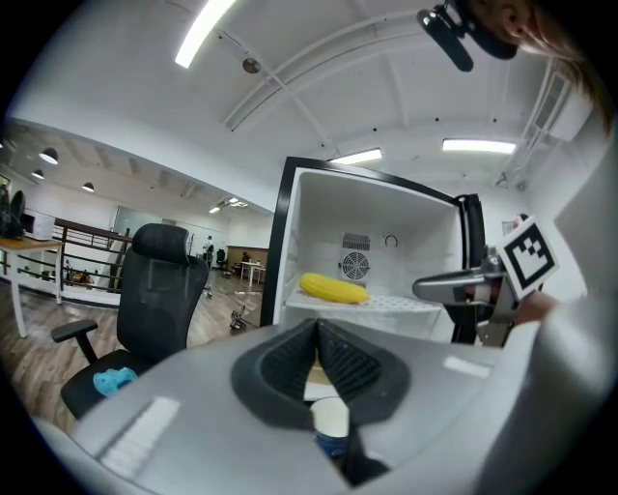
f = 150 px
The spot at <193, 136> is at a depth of 5.6 feet.
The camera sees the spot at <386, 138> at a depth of 7.2 feet.
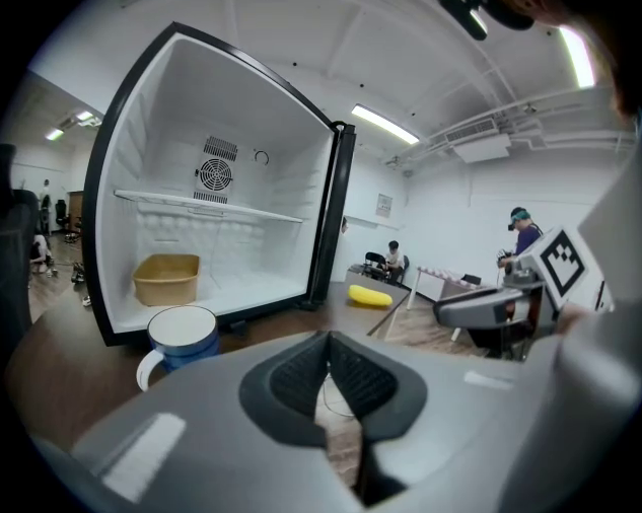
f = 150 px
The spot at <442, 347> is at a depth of 4.5 feet.
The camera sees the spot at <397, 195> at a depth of 12.7 feet.
